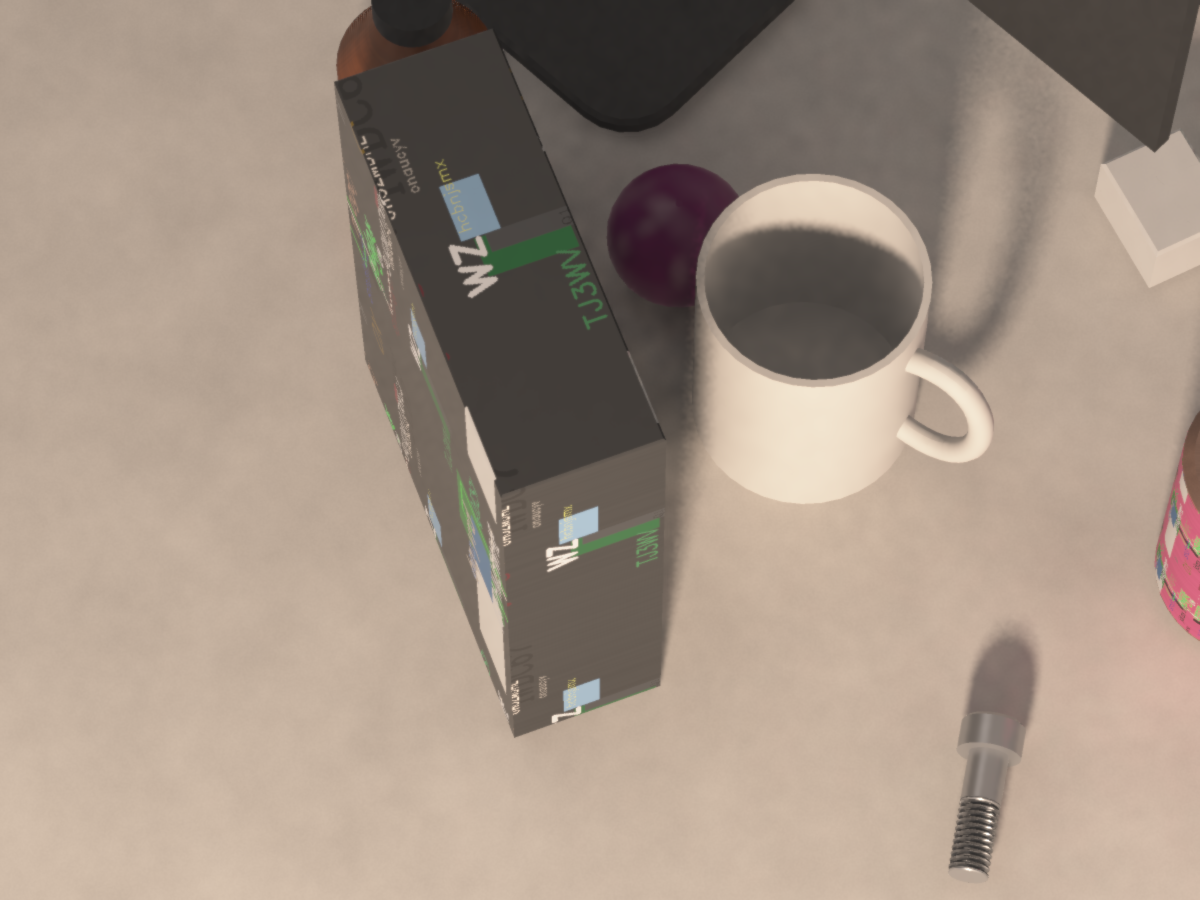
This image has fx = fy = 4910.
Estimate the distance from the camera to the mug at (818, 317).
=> 195 cm.
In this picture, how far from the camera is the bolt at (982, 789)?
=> 185 cm.
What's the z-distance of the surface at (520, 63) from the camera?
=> 199 cm.
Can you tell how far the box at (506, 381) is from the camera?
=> 168 cm.
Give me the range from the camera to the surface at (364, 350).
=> 193 cm.
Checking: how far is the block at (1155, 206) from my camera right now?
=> 194 cm.
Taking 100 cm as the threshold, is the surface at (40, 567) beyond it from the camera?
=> Yes.
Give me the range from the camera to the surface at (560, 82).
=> 198 cm.
